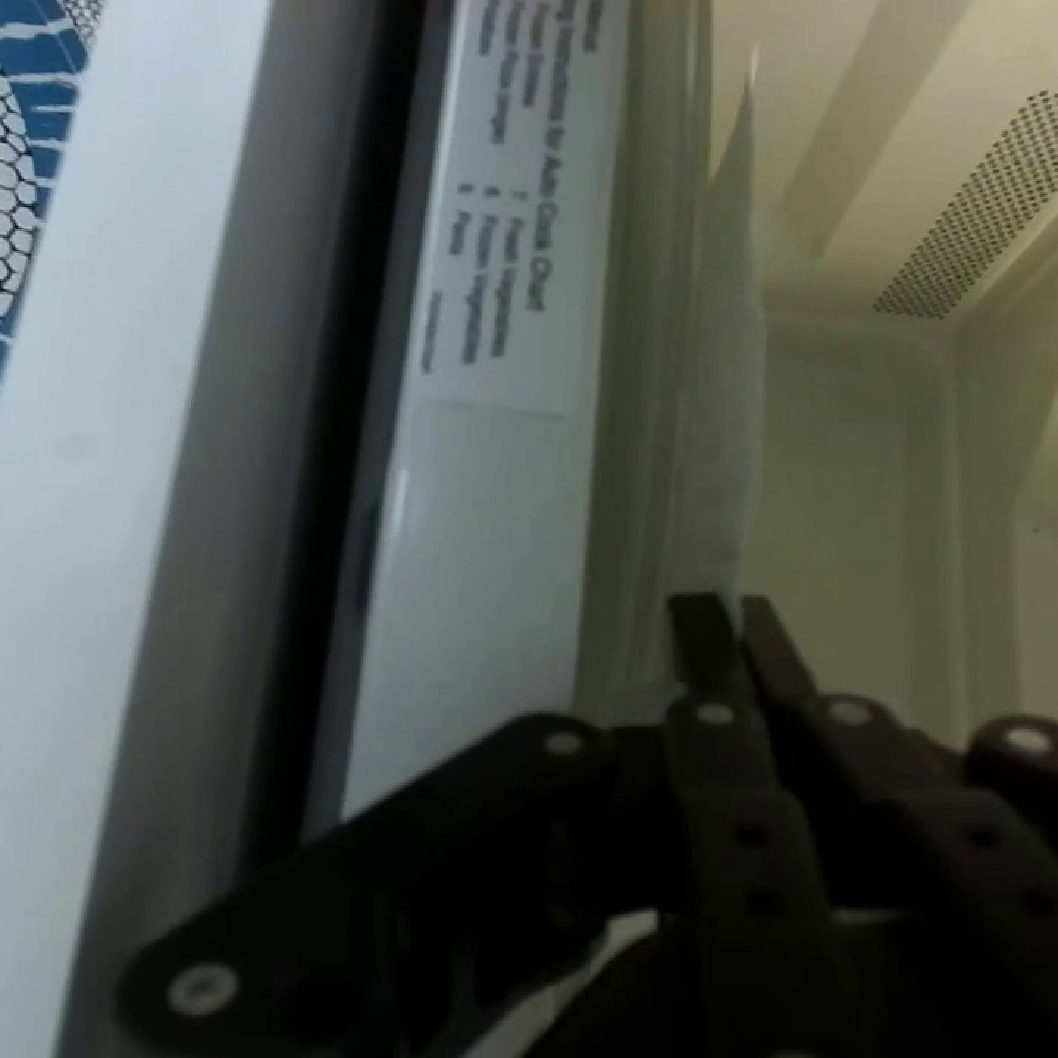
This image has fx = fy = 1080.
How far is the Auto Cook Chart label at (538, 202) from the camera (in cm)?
17.4
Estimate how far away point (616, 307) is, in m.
0.176
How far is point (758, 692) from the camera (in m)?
0.134
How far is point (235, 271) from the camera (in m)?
0.121
